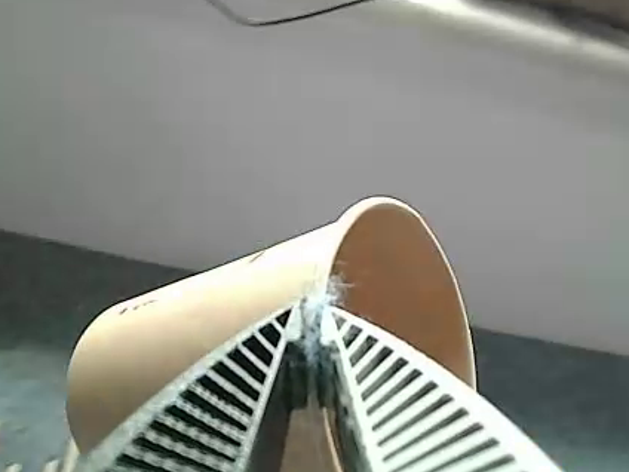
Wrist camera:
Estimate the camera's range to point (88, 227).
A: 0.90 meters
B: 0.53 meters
B
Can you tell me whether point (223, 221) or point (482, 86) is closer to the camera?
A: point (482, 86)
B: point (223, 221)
A
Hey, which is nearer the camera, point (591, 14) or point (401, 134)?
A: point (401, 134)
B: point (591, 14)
B
